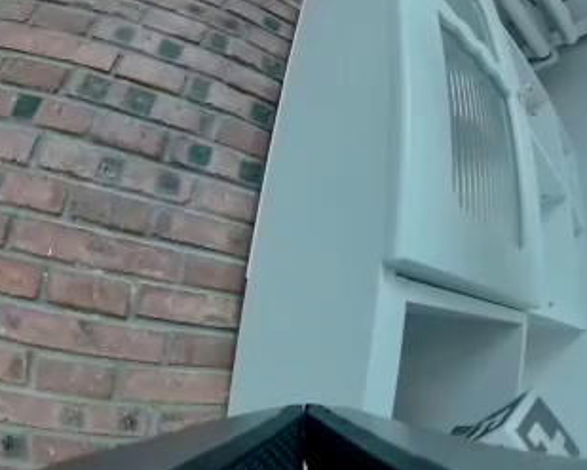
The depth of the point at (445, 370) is 37.0 cm.
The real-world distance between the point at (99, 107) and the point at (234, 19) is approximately 32.2 cm.
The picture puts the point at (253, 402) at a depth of 27.9 cm.
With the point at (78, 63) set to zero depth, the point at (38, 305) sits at -6.5 cm.
